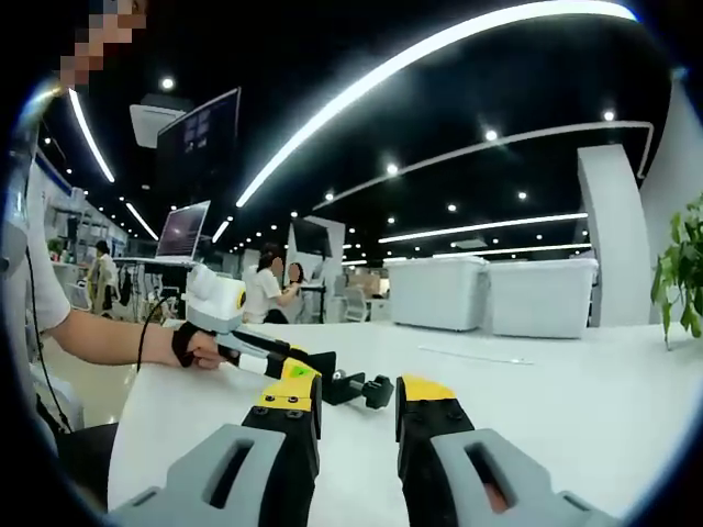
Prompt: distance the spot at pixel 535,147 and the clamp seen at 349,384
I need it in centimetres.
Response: 375

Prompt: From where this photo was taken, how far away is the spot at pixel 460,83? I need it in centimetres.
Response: 174

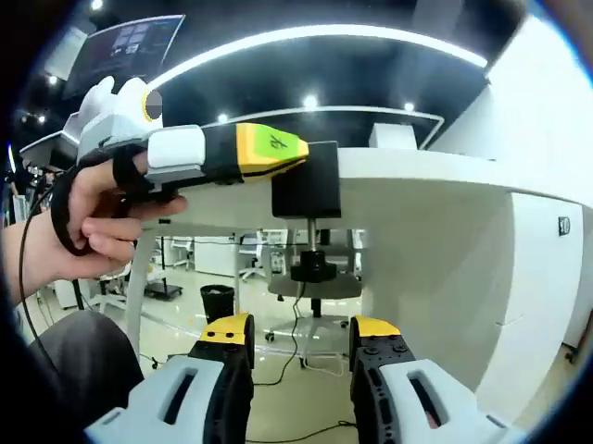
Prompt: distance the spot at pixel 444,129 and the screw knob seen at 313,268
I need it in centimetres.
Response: 425

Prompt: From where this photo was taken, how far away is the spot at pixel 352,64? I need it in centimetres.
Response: 190

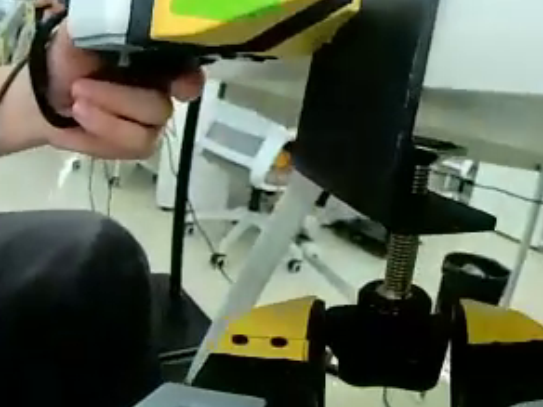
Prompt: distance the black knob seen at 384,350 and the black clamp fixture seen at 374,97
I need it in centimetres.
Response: 7

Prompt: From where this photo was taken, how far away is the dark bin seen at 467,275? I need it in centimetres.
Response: 119

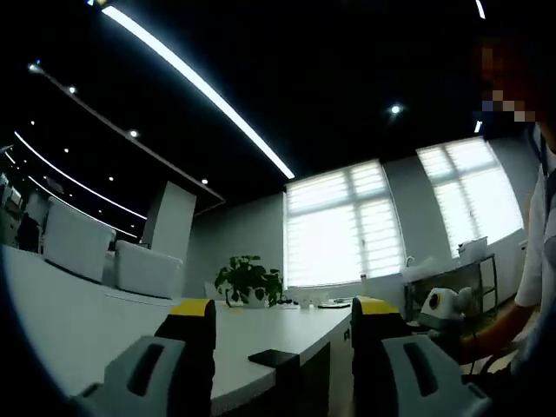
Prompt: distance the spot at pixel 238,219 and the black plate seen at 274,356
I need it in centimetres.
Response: 356

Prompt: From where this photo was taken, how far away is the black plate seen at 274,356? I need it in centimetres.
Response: 18

